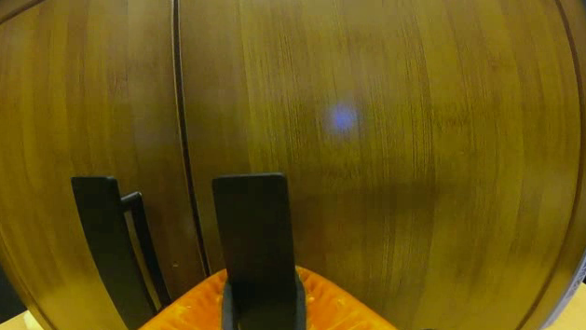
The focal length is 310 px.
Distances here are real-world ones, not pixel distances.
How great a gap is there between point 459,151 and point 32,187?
12.72 inches

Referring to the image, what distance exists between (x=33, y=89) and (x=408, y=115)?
0.271 m

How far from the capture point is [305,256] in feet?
0.576

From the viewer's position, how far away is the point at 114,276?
135 millimetres

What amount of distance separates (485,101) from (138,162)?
0.216 m

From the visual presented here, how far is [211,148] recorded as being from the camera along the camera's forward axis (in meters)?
0.161

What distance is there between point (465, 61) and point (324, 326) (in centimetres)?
16.4

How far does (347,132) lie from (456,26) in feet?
0.321

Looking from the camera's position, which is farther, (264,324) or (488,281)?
(488,281)

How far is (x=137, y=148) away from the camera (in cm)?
16.7

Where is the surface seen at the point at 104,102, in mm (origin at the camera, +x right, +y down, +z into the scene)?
(-122, -44, 163)

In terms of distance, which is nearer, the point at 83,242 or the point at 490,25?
the point at 490,25

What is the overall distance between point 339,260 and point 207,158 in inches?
4.16

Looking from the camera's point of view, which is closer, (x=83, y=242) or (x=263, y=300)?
(x=263, y=300)

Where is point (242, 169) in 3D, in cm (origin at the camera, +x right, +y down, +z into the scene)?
(-2.8, 0.3, 16.3)

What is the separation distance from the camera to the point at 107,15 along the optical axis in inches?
5.83

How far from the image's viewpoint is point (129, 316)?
14.2 centimetres

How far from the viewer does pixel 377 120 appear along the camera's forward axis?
6.02 inches

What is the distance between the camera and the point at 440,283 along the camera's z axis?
17.9 centimetres

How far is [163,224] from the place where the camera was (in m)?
0.176

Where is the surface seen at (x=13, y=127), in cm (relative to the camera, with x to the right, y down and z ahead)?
(-24.1, -2.9, 17.3)
